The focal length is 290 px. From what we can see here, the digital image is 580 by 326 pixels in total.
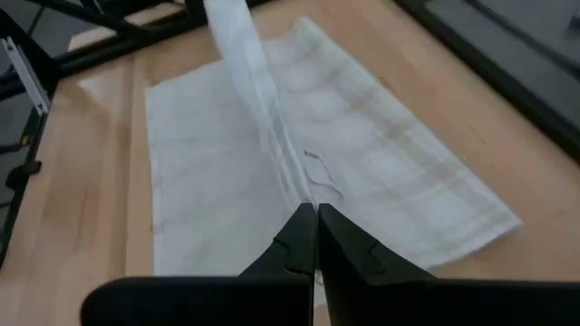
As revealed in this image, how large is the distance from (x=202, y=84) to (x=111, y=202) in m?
0.248

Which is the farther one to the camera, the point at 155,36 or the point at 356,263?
the point at 155,36

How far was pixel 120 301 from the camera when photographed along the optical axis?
36 millimetres

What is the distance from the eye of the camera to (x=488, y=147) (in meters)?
0.353

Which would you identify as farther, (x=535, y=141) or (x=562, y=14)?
(x=562, y=14)

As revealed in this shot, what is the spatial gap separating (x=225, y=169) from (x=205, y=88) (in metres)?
0.192

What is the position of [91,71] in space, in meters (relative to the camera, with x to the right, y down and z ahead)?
(-0.440, -0.208, 0.639)

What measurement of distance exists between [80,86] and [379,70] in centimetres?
60.4

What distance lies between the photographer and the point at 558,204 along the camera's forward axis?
0.302 metres

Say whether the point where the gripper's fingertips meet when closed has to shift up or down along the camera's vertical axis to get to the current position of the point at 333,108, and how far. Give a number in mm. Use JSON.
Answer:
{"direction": "up", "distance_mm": 104}

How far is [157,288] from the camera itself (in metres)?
0.035

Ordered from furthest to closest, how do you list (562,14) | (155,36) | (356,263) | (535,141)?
(155,36) > (562,14) > (535,141) > (356,263)

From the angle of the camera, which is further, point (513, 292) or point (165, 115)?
point (165, 115)

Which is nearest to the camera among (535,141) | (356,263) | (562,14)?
(356,263)

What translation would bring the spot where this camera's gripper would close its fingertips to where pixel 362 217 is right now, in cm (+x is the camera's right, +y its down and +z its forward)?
(6.9, 4.1, 22.8)

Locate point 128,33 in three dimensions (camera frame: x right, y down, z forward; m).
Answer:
(-0.353, -0.284, 0.627)

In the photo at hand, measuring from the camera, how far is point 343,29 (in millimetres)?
541

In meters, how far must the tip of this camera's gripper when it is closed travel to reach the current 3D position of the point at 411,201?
0.260

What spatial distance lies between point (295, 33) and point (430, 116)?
30.9 centimetres

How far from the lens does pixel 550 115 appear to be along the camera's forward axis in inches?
13.44

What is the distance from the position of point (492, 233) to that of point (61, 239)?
539 millimetres

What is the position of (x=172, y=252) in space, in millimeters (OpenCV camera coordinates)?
(-146, 106, 358)

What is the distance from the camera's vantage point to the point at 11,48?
1.876ft

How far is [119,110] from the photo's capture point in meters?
0.539

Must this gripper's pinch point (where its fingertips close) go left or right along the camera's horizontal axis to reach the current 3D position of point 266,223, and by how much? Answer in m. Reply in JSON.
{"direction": "left", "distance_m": 0.041}

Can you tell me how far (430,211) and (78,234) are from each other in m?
0.458

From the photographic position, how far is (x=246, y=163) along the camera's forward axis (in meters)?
0.412
